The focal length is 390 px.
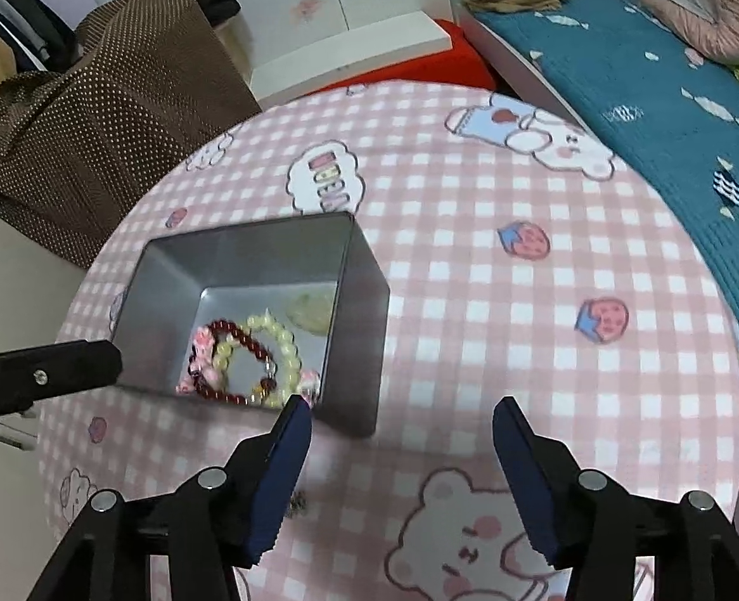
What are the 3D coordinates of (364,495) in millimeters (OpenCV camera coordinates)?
(-4, 97, 179)

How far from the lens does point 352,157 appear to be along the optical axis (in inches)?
11.60

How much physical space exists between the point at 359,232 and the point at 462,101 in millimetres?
195

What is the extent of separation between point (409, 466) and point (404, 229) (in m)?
0.143

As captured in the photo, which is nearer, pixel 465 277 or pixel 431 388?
pixel 431 388

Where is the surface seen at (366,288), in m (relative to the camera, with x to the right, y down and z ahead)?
(-0.002, -0.006, 0.186)

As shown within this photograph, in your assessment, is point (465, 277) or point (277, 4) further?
point (277, 4)

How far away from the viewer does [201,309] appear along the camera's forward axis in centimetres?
26.6

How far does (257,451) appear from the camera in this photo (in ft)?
0.291

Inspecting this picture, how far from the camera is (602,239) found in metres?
0.202

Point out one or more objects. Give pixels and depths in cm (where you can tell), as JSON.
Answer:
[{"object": "brown dotted cover", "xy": [103, 109], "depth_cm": 49.7}, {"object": "dark red bead bracelet", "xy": [224, 331]}, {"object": "pale green bead bracelet", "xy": [287, 356]}, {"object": "silver metal tin", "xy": [360, 312], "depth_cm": 17.9}]

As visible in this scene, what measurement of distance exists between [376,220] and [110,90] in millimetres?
585

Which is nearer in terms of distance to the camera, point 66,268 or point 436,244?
point 436,244

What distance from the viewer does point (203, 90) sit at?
0.739 m

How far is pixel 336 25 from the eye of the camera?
1107 mm

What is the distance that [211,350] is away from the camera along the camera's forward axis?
0.238 m

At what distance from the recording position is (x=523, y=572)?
139 millimetres

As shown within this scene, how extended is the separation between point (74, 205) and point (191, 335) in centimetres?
70.7
